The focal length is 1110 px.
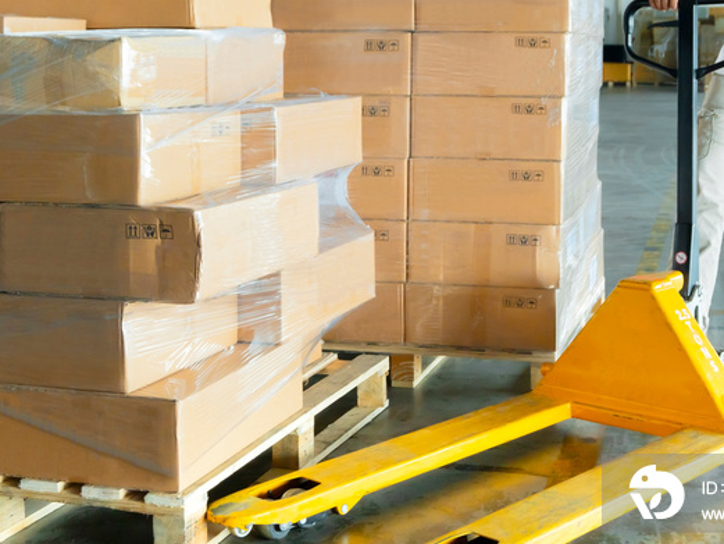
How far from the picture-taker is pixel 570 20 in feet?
12.4

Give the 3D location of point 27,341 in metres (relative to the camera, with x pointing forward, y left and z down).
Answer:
(2.63, 0.79, 0.16)

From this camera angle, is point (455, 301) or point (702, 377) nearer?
point (702, 377)

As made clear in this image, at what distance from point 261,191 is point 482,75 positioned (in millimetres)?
1289

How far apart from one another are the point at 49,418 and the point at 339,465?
2.41ft

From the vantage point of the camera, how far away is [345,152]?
11.4ft

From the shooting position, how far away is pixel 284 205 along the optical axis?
2.93 meters

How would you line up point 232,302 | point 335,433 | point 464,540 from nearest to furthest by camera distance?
point 464,540 → point 232,302 → point 335,433

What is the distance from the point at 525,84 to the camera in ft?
12.5

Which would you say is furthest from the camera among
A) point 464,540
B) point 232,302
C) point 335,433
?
point 335,433

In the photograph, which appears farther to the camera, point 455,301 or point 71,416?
point 455,301

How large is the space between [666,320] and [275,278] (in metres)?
1.14

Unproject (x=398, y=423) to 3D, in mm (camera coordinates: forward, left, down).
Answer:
(3764, -123, 516)

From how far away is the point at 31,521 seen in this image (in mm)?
2899

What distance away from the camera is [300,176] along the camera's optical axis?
3143 mm

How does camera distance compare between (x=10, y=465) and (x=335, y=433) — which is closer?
(x=10, y=465)

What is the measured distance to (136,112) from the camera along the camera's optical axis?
98.3 inches

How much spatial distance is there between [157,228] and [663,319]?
153 centimetres

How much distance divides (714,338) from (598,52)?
1332 millimetres

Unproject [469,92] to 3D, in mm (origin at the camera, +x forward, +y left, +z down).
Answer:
(3864, -373, -625)

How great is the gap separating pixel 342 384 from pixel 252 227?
0.97m

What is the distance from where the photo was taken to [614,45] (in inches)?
983

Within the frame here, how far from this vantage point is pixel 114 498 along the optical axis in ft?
8.63
